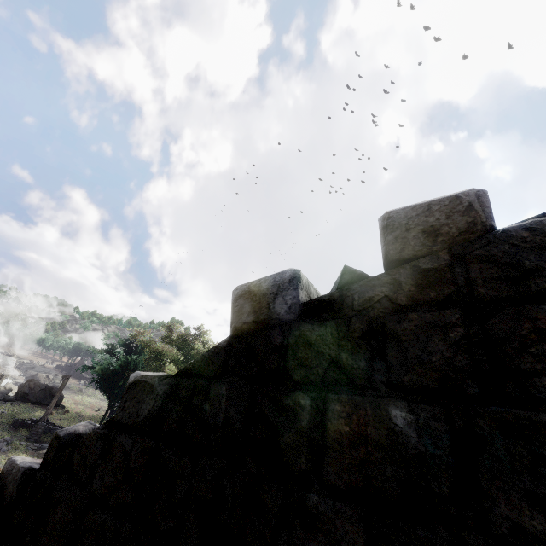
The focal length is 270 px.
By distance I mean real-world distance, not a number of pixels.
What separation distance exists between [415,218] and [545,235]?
0.63 m

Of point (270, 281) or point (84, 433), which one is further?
point (84, 433)

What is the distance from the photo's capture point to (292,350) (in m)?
1.88

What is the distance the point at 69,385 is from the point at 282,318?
3484 inches

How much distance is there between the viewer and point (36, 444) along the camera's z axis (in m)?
19.1

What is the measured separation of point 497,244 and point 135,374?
3014 millimetres

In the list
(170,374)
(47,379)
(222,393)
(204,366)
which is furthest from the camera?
(47,379)

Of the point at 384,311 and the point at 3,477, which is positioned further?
the point at 3,477

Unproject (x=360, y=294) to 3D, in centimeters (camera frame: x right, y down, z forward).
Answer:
(58, 14, 181)

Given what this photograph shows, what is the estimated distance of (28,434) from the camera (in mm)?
20594

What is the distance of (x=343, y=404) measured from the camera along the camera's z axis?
1514 millimetres

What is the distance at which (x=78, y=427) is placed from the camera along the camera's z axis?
3.00 metres

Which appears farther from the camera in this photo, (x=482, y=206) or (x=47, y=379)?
(x=47, y=379)

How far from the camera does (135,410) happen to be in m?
2.37

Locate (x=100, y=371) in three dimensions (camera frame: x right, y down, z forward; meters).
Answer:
(-19.81, 11.30, 31.31)

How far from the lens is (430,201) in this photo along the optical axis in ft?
5.82

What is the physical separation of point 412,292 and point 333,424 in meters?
0.88

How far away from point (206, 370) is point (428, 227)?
1.93 metres

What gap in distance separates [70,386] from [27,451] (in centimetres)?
5917

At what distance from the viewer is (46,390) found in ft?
125

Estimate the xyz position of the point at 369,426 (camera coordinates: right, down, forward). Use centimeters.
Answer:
(49, 78, 139)

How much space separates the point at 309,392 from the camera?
5.44 feet

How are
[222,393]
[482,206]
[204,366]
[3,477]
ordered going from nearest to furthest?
[482,206], [222,393], [204,366], [3,477]
